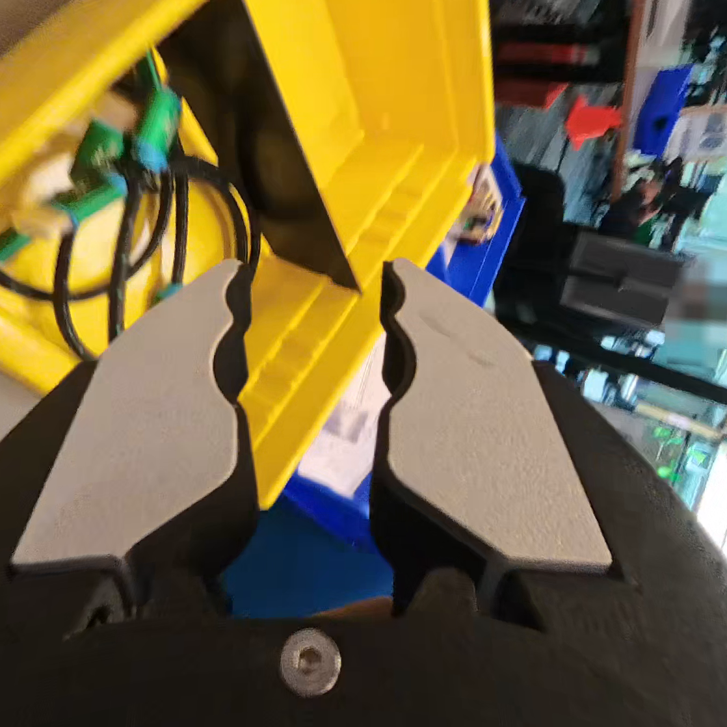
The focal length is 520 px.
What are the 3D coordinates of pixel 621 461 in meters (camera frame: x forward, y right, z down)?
(0.080, 0.036, 0.013)

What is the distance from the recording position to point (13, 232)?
19.1 cm

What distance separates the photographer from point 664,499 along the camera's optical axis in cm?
7.6

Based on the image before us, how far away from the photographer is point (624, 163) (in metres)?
2.041

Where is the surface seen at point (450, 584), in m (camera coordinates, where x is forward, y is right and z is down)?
(0.064, 0.009, 0.024)

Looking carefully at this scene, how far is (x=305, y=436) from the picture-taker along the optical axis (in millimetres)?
290

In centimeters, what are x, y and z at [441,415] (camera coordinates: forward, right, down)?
(8.5, 1.2, 0.7)

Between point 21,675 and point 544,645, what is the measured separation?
5.0 cm

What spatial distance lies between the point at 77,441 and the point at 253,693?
4.5cm

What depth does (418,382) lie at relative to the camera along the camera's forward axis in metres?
0.091

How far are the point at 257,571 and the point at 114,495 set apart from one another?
0.577 meters

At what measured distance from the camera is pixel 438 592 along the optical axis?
0.207ft

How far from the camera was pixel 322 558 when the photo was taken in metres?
0.600

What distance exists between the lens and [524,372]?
0.309ft

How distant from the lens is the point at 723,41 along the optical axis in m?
3.538
